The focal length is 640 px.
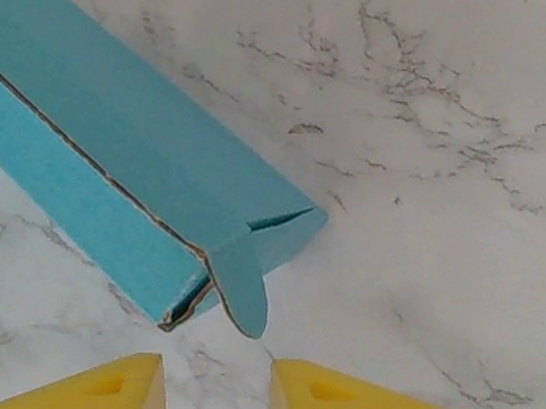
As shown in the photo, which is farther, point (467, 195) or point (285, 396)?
point (467, 195)

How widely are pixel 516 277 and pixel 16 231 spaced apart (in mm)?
218

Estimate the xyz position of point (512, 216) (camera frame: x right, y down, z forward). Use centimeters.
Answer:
(9.5, 0.4, 26.2)

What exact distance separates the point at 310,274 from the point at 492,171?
0.278 ft

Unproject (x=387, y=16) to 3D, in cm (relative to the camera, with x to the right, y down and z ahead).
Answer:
(4.9, -8.2, 27.4)

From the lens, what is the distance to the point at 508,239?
262mm

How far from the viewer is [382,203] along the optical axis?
0.884 ft

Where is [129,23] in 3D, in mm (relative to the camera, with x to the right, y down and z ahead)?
(-68, -86, 291)

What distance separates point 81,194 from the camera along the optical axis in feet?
0.48

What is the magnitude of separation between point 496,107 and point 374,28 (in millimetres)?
60

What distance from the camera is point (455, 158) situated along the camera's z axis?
267 mm

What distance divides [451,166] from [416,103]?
0.03 m

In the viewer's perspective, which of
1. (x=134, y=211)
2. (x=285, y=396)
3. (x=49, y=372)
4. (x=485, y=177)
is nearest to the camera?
(x=285, y=396)

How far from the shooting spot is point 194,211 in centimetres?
15.2

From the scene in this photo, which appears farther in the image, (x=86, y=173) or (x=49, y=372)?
(x=49, y=372)

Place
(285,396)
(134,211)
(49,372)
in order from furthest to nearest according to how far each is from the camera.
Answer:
(49,372), (134,211), (285,396)

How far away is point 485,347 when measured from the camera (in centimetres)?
26.1

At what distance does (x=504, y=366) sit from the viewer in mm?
259

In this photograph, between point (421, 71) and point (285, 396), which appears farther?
point (421, 71)

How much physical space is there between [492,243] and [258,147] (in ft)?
0.34

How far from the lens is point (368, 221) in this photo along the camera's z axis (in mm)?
270

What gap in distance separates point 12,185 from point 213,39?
0.12 m

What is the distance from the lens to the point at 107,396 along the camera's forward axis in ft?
0.26
